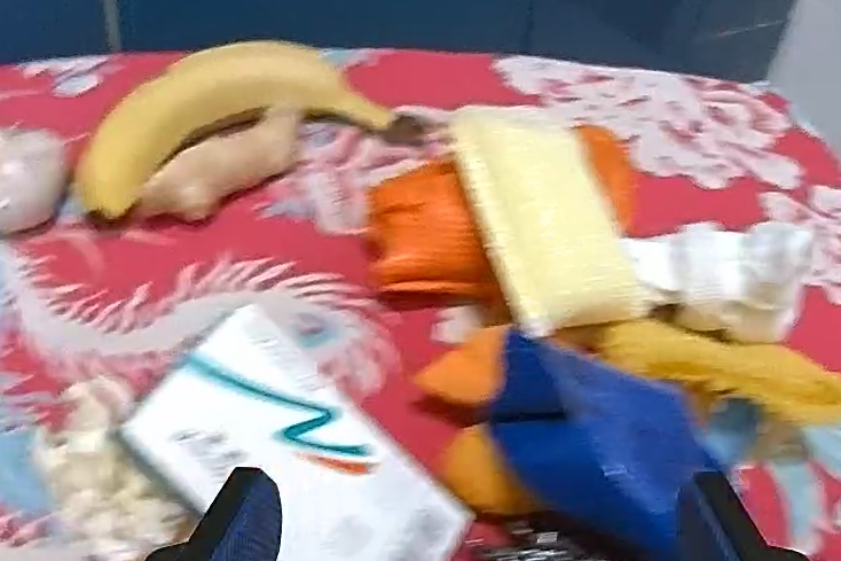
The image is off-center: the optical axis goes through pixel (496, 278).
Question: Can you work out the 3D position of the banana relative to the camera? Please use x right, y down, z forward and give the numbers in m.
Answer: (-0.130, -0.086, 0.301)

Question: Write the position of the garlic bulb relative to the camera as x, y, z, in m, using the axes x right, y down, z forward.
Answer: (-0.193, -0.046, 0.242)

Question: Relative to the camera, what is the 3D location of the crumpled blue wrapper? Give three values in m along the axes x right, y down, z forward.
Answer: (0.027, 0.036, 0.173)

